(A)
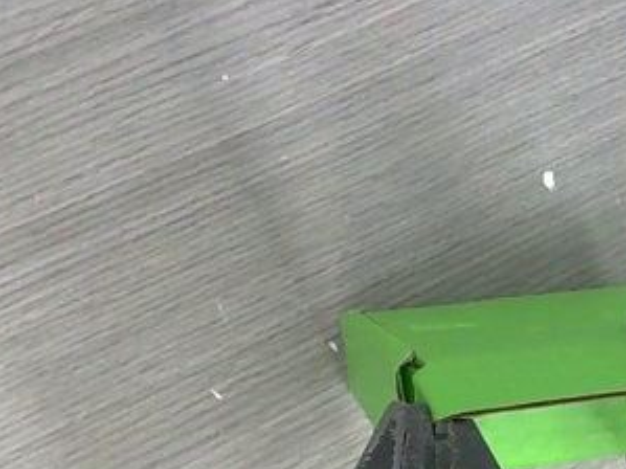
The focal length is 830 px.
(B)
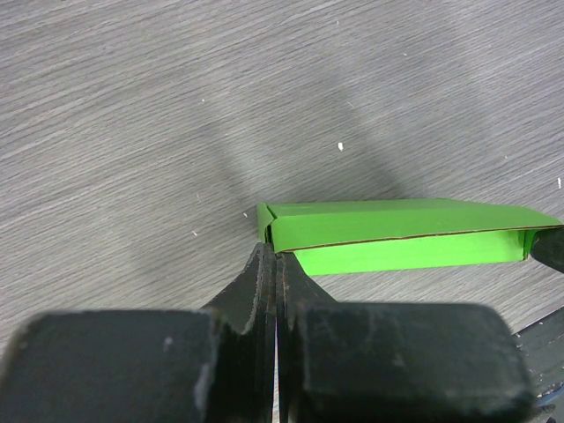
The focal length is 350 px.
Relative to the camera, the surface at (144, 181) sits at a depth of 22 cm.
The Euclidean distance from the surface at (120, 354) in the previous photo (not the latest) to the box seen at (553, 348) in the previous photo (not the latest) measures 12 cm.
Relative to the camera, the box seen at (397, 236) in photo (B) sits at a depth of 15 cm.
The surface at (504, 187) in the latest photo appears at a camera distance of 26 cm.
